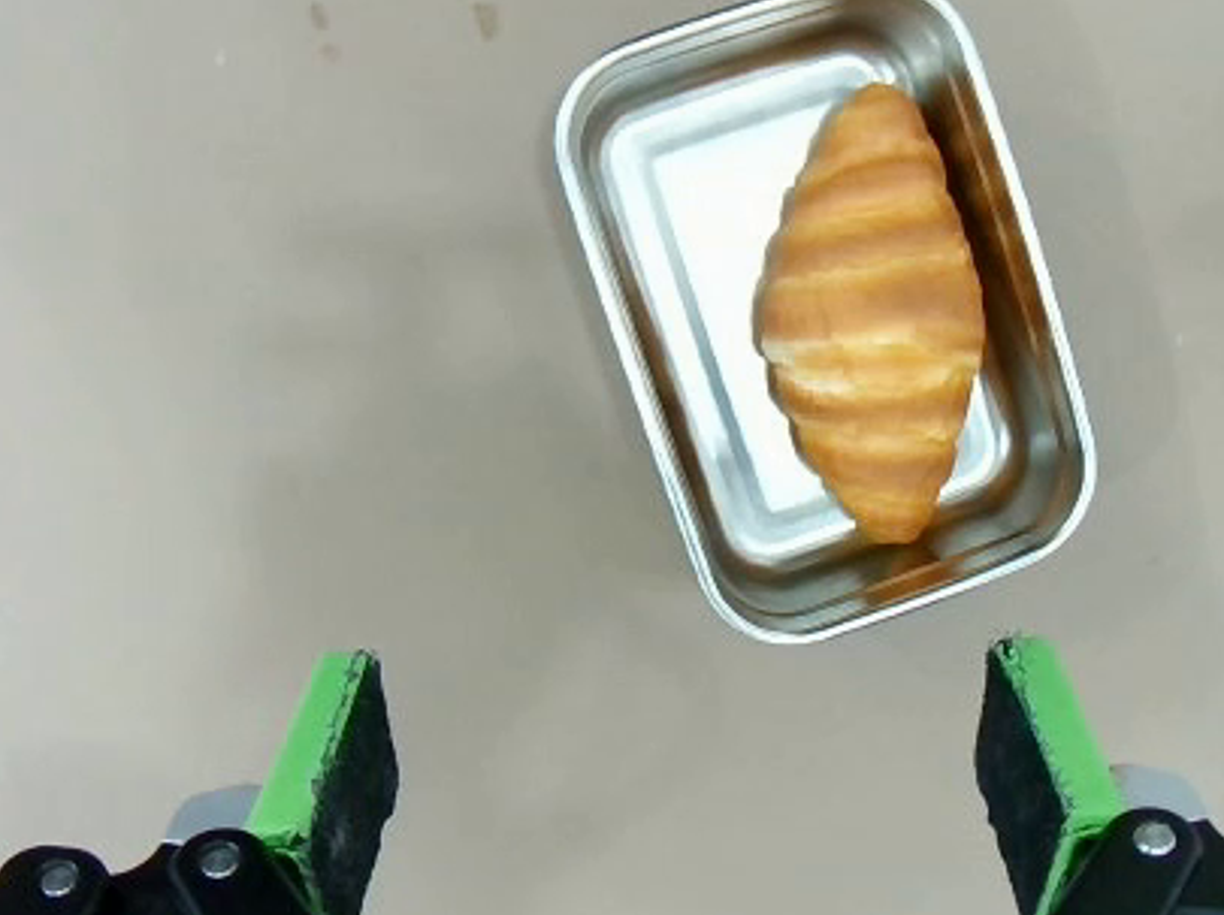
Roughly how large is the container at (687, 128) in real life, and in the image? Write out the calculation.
Real size: about 19.1 cm
Opposite edges: (734, 11), (930, 598)
Size in the image = sqrt((930 - 734)^2 + (598 - 11)^2) = 619 px
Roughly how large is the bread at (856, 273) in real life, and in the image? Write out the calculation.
Real size: about 12.8 cm
Opposite edges: (818, 138), (928, 521)
Size in the image = sqrt((928 - 818)^2 + (521 - 138)^2) = 398 px
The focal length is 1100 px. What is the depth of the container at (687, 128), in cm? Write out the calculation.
Depth = focal length * real size / size in the image = 1100 * 19.1 / 619 = 33.9 cm
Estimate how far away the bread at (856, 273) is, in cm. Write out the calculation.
Depth = focal length * real size / size in the image = 1100 * 12.8 / 398 = 35.4 cm
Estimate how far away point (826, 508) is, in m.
0.370
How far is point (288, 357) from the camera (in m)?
0.362
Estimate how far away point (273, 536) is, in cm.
36.9
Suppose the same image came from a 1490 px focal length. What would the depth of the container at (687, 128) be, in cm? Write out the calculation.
Depth = focal length * real size / size in the image = 1490 * 19.1 / 619 = 46.0 cm
